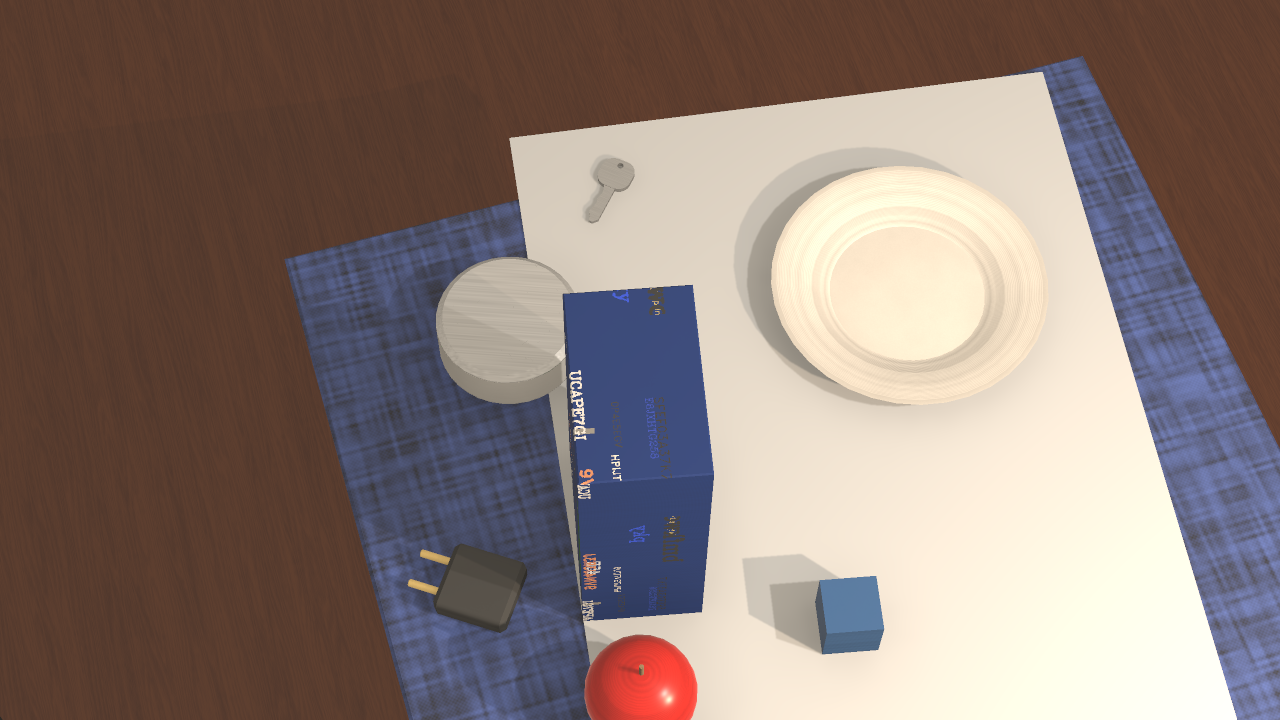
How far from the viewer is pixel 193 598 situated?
211.6 centimetres

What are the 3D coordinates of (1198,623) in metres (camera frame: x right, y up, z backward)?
(0.314, -0.148, -1.217)

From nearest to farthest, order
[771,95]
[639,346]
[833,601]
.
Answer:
[639,346]
[833,601]
[771,95]

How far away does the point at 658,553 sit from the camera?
113.9 cm

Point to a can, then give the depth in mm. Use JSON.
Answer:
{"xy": [504, 330], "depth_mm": 1264}

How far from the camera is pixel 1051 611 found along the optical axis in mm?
1220

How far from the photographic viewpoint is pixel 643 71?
7.948 feet

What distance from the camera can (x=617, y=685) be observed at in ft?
3.74

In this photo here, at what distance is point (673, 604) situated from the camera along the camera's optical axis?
3.948ft

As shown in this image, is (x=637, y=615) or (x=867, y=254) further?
(x=867, y=254)

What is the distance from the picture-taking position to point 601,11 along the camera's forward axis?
2.46 meters

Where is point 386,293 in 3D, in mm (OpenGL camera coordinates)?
(-154, 40, -1317)

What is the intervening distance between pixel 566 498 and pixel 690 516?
16.4 cm

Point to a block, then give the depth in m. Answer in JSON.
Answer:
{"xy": [849, 615], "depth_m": 1.184}

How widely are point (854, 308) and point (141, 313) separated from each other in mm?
1160

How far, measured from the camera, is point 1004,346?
1287mm

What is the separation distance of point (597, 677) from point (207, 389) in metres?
1.17

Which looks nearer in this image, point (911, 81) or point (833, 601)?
point (833, 601)

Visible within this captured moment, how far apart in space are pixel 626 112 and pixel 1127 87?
56.0 cm
